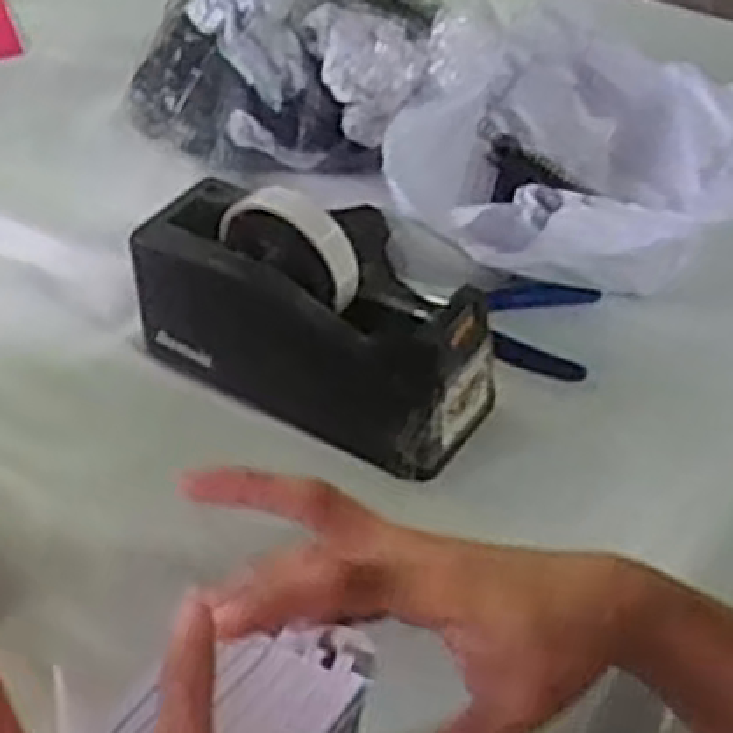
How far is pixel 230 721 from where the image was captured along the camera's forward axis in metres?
0.378

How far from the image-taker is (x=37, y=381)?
686 millimetres

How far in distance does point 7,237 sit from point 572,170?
39.7cm

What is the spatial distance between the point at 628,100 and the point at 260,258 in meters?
0.336

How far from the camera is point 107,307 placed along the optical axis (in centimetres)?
72.1

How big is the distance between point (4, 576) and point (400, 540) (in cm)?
28.4

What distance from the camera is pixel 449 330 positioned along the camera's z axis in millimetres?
594

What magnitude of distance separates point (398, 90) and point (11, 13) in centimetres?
44.6

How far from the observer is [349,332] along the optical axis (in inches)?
24.23

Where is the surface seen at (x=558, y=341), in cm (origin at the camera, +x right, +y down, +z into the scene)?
(11.5, -1.5, 71.1)

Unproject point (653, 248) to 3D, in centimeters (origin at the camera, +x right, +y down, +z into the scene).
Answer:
(16.6, -6.9, 69.1)

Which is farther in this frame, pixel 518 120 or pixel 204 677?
pixel 518 120

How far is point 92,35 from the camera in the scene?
1049 millimetres

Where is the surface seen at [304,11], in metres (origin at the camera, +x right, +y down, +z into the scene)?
(-0.041, -0.233, 0.772)

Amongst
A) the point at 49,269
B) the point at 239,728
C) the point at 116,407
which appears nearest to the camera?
the point at 239,728

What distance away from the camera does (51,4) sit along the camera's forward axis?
106.6cm

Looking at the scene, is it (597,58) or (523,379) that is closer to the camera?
(523,379)

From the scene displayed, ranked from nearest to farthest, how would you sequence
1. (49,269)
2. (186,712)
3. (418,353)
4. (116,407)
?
(186,712) → (418,353) → (116,407) → (49,269)

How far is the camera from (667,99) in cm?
83.9

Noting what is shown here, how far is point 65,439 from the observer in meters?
0.648

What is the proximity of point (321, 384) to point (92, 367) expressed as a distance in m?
0.153

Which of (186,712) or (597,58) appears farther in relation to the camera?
(597,58)

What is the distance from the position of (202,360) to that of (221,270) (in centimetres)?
6.7
